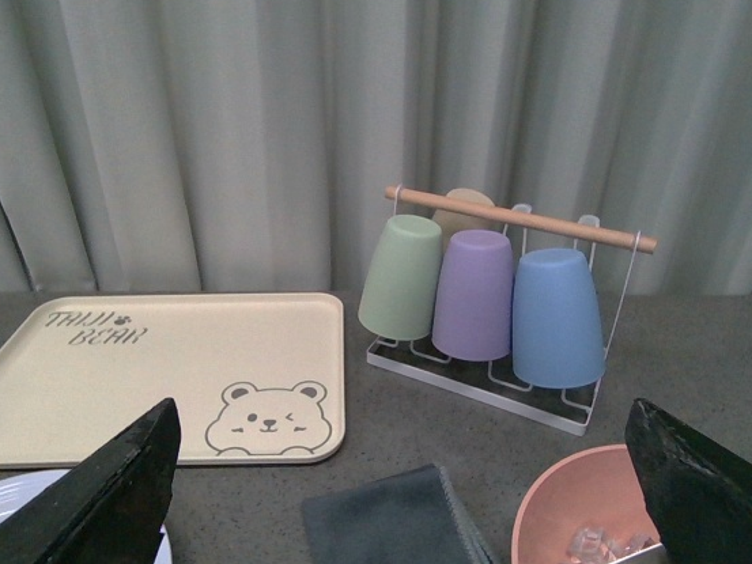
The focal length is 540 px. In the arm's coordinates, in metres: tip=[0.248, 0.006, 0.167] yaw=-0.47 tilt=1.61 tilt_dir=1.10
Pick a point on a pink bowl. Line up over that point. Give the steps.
Pink bowl: pixel (566, 530)
Going straight down, the gripper lands: below the picture
Offset right in the picture ≈ 0.131 m
Offset up in the picture ≈ 0.168 m
Picture right, in the arm's axes = (cos(yaw), sin(yaw)) = (cos(-0.47), sin(-0.47)) = (0.892, -0.453)
Picture up, in the arm's axes = (-sin(yaw), cos(yaw)) = (0.453, 0.892)
Move = offset right × picture right + offset up × picture up = 0.131 × (0.892, -0.453) + 0.168 × (0.453, 0.892) = (0.193, 0.091) m
New position = tip + move = (0.248, 0.006) + (0.193, 0.091) = (0.441, 0.097) m
Distance to move = √(0.193² + 0.091²) = 0.213 m
Lined up before moving (within 0.02 m)? 0.213 ≥ 0.02, so no
